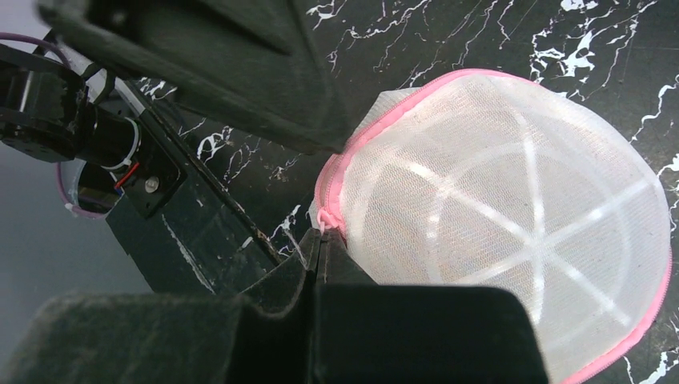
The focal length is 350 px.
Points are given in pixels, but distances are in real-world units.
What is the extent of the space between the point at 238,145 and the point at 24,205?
356 mm

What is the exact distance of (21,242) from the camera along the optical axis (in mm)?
458

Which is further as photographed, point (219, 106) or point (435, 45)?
point (435, 45)

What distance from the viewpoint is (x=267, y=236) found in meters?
0.323

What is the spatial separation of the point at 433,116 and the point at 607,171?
0.259 ft

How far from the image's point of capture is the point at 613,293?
14.4 centimetres

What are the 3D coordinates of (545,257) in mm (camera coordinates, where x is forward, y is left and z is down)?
(142, -85, 25)

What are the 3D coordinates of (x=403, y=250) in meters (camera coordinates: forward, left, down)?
(0.142, -0.026, 0.023)

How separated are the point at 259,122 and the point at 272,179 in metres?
0.229

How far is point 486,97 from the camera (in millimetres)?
155

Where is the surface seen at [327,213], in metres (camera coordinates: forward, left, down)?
(0.144, 0.005, 0.007)

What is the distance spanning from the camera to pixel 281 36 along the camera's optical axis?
0.351 feet

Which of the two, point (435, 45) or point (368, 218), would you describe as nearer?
point (368, 218)

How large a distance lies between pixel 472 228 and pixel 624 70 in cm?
21.0

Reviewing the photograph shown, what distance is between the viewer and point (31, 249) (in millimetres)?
446

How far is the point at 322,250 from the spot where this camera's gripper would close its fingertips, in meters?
0.035

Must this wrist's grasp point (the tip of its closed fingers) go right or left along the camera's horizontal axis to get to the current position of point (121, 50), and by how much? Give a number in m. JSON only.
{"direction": "left", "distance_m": 0.047}

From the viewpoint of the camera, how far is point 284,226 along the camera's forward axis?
1.048 ft

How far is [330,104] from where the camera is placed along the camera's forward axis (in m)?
0.115

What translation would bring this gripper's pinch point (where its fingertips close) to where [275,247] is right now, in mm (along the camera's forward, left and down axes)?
(168, 51, 30)

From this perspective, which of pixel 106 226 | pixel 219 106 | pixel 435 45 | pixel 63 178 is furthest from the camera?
pixel 63 178

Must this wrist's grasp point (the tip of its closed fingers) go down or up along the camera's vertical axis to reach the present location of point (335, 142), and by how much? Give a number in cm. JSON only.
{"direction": "up", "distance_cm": 3.6}

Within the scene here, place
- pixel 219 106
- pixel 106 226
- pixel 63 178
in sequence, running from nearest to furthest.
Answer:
pixel 219 106
pixel 106 226
pixel 63 178

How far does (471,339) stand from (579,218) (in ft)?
0.478

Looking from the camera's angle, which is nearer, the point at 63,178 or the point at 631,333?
the point at 631,333

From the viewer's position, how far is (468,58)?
0.293 meters

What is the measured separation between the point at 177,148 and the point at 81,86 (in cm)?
10.3
